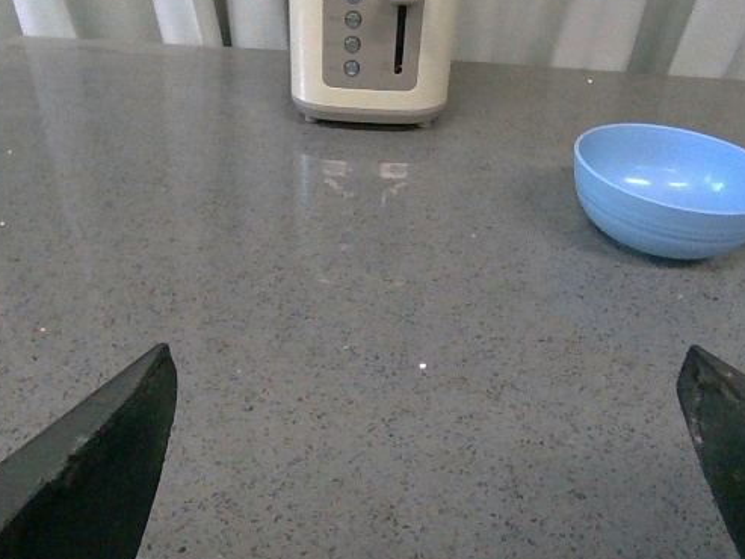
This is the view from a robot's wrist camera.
- Tell the distance of the fingers tips to the blue bowl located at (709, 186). I need it in cm.
- The blue bowl is 42.7 cm away.
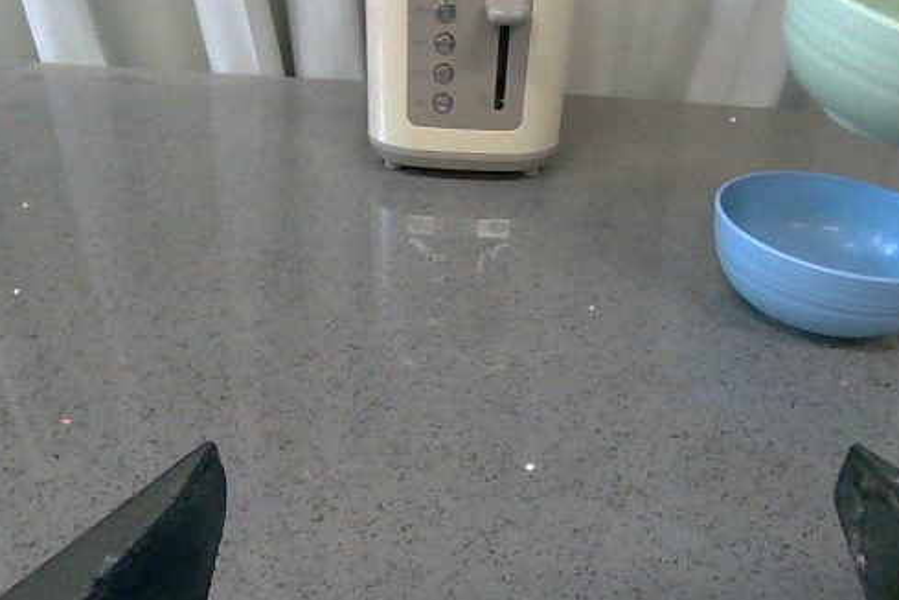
- Tell the distance of the fingers tips to the blue bowl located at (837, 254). I need it in cm.
- The blue bowl is 42.1 cm away.
